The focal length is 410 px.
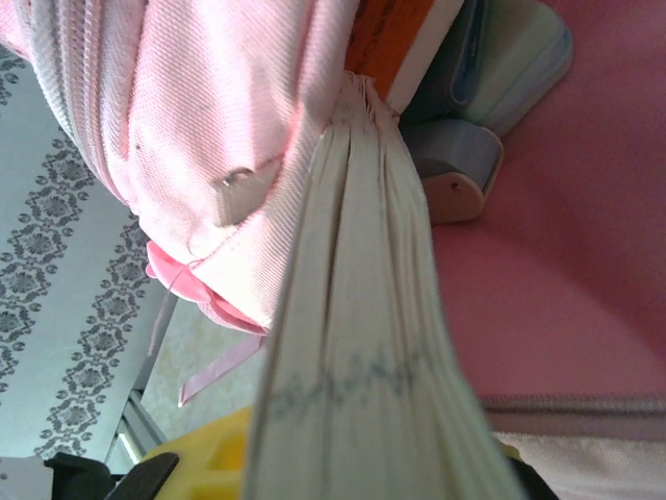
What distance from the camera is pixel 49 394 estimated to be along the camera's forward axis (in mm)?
612

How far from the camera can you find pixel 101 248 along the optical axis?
25.50 inches

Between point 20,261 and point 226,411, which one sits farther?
point 20,261

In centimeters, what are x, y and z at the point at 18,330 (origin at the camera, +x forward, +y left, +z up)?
(58.5, 45.6, -11.0)

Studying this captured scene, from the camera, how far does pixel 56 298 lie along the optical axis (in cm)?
61.3

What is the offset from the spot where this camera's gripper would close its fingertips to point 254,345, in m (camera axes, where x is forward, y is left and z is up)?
(0.346, 0.085, -0.062)

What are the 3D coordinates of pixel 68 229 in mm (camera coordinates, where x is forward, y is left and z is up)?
(620, 405, 38)

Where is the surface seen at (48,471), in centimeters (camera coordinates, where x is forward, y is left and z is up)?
(34.5, 24.2, -18.4)

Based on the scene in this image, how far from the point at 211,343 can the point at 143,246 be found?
266 millimetres

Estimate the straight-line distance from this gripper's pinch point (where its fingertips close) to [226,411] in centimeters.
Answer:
38.7

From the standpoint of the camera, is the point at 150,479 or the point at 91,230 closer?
the point at 150,479

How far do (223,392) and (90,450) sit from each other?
367mm

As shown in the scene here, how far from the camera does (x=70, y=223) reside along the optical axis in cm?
62.1

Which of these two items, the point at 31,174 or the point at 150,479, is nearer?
the point at 150,479

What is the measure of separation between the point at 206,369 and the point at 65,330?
0.923ft

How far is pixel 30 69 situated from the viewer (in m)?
0.58

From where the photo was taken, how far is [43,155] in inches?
23.50

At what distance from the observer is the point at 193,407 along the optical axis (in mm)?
497

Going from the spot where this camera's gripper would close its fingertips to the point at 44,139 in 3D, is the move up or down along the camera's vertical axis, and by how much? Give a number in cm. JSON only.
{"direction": "up", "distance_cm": 20.5}

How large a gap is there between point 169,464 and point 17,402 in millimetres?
708

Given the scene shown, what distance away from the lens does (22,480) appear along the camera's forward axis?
1.065 ft

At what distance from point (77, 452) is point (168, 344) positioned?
22.6 centimetres

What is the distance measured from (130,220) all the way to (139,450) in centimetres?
35.4

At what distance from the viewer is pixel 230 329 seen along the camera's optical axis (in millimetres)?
494

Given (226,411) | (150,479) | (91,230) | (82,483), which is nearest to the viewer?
(150,479)

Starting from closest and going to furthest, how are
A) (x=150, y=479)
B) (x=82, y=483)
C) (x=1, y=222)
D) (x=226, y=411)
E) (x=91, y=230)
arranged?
1. (x=150, y=479)
2. (x=82, y=483)
3. (x=226, y=411)
4. (x=1, y=222)
5. (x=91, y=230)

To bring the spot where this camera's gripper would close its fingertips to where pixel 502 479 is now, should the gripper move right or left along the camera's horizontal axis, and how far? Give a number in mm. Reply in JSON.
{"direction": "right", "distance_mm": 23}
